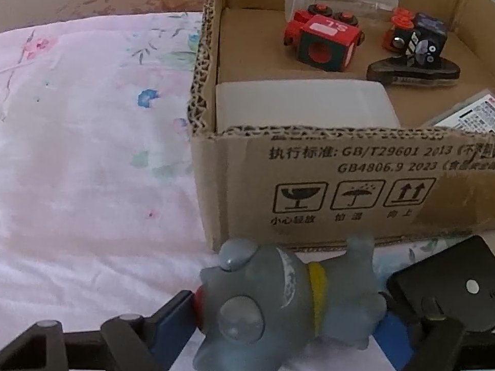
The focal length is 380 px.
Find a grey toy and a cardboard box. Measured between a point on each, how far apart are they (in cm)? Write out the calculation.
Grey toy: pixel (261, 306), depth ≈ 12.4 cm
Cardboard box: pixel (289, 186), depth ≈ 14.2 cm
Offset in the image plane ≈ 4.2 cm
Depth offset = 14.2 - 12.4 = 1.8 cm
Straight-line distance = sqrt(offset in the image plane^2 + depth offset^2) = sqrt(4.2^2 + 1.8^2) = 4.6 cm
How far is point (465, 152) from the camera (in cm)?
14.0
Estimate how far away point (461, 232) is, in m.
0.195
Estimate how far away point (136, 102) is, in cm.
23.5
